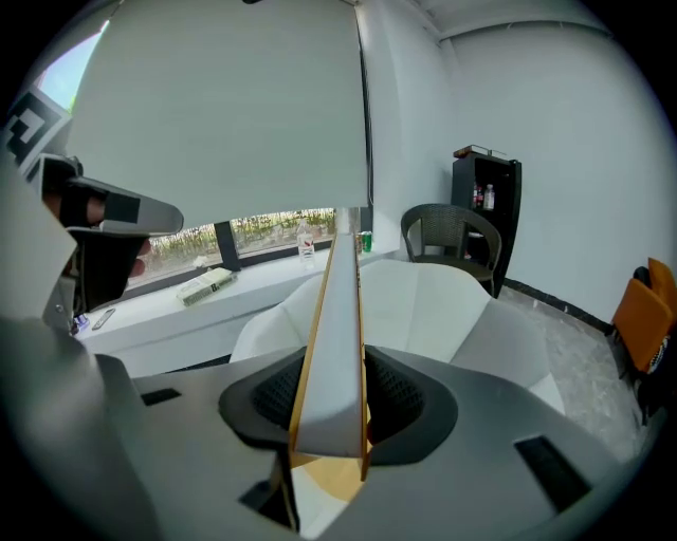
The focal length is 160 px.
Euclidean the point at (271, 291)–the point at (435, 286) (inches) ... 24
the point at (313, 143) ↔ the point at (456, 264) distance (inches) ... 41
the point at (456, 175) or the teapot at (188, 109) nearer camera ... no teapot in view
